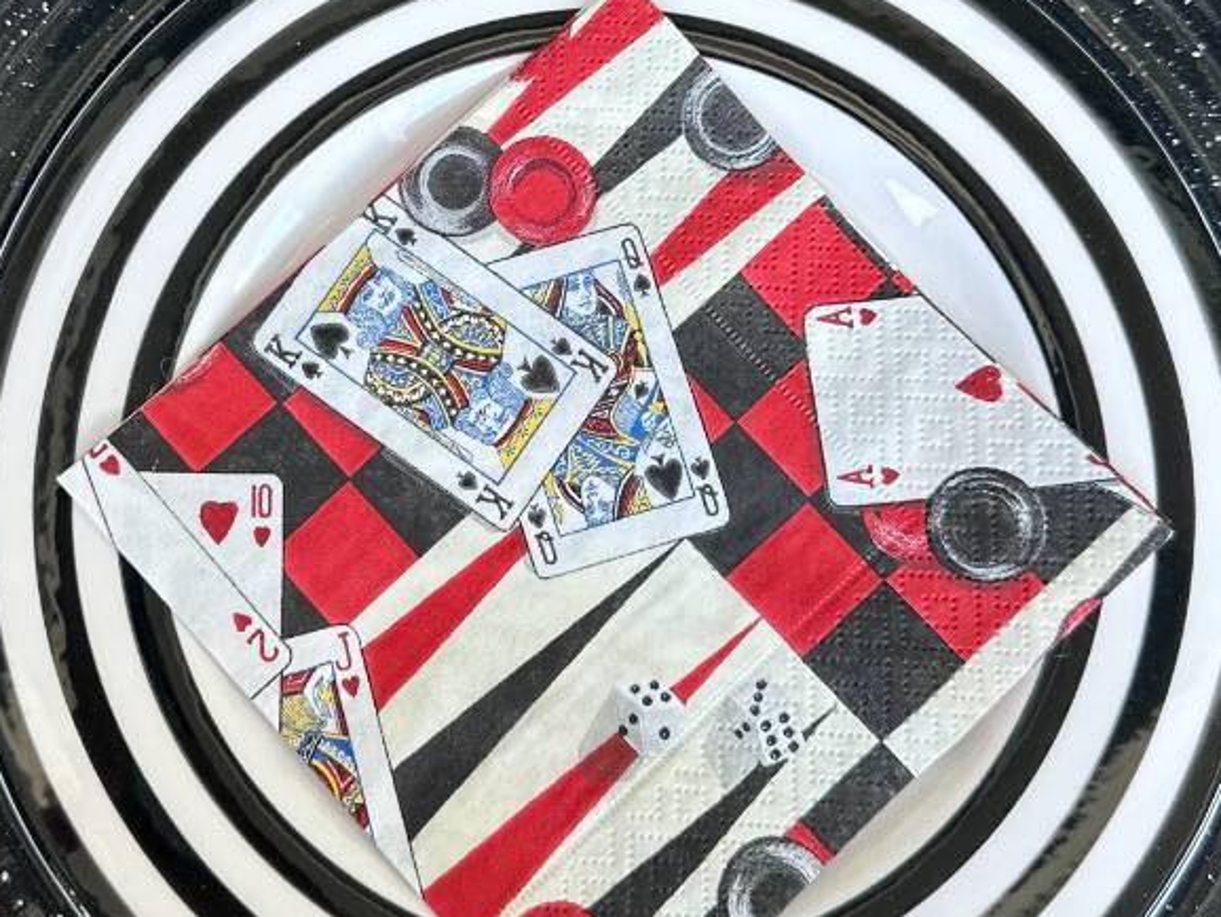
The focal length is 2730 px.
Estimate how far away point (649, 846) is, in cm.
42.6
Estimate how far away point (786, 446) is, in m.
0.439
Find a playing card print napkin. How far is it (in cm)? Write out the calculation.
Location: (607, 529)
Opposite edges: (393, 186), (820, 863)
Apparent size = √((820 - 393)² + (863 - 186)²) = 800 px
Physical size ≈ 12.8 cm
Distance from the camera = focal length × physical size / apparent size = 2730 × 12.8 / 800 = 43.7 cm
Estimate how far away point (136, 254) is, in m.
0.441
